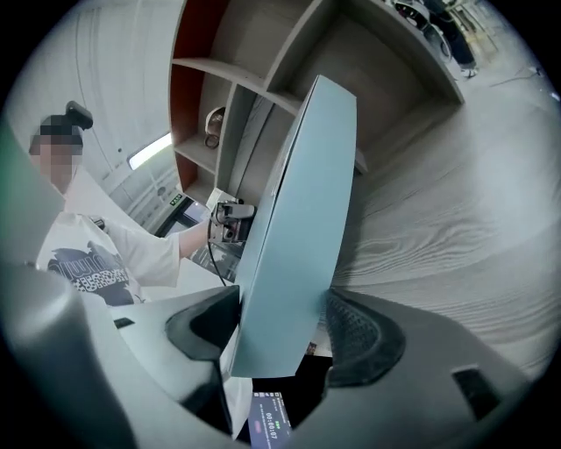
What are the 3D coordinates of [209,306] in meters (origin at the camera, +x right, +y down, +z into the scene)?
(-0.036, 0.041, 0.054)

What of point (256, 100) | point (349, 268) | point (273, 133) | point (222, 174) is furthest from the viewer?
point (222, 174)

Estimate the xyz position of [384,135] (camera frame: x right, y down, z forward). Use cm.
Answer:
(25.3, -21.7, 24.4)

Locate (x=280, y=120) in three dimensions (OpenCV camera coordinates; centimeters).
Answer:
(-0.5, -30.5, 33.7)

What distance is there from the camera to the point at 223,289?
0.075 m

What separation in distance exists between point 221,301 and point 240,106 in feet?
1.274

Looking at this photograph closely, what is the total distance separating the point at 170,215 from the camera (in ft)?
9.234

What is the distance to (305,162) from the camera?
81 millimetres

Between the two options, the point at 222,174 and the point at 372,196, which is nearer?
the point at 372,196

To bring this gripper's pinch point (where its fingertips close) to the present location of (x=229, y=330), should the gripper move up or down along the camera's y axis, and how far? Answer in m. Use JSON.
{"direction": "down", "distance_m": 0.018}

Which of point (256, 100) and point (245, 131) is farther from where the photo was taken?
point (245, 131)

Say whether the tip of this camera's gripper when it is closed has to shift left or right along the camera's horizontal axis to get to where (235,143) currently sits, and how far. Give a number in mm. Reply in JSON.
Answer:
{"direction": "left", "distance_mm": 148}

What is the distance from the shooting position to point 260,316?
0.067m

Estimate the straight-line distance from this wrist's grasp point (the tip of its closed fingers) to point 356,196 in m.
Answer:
0.241

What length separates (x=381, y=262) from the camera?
0.143 meters

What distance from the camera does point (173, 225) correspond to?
9.515 feet

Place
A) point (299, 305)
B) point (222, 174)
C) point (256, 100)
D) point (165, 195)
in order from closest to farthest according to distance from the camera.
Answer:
1. point (299, 305)
2. point (256, 100)
3. point (222, 174)
4. point (165, 195)

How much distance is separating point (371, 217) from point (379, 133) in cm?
26.2

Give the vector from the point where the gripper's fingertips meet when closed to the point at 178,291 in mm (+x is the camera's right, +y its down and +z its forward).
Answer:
(-564, 324, 459)

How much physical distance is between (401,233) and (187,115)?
649 millimetres

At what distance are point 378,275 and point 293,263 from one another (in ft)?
0.450

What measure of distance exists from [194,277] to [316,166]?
845 mm

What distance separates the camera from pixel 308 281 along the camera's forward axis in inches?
2.93

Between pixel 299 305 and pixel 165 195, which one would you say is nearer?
pixel 299 305

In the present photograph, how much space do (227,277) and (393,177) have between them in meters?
3.769

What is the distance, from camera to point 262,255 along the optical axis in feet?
0.236

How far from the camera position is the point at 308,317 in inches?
2.82
